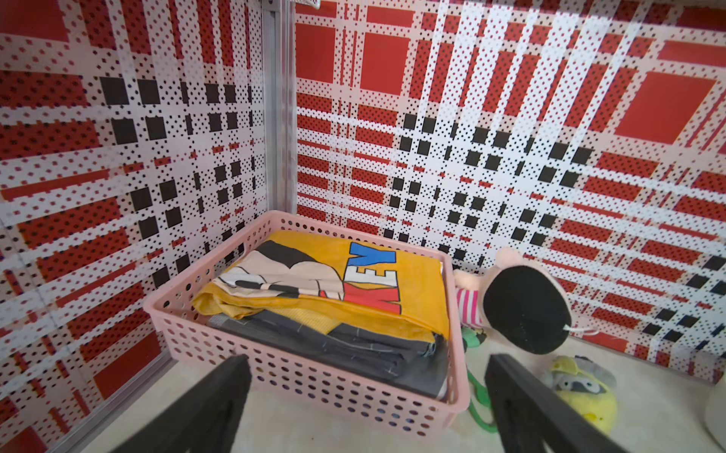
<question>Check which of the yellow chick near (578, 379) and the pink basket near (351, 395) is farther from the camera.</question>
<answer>the yellow chick</answer>
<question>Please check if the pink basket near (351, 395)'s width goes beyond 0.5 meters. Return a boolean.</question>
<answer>false</answer>
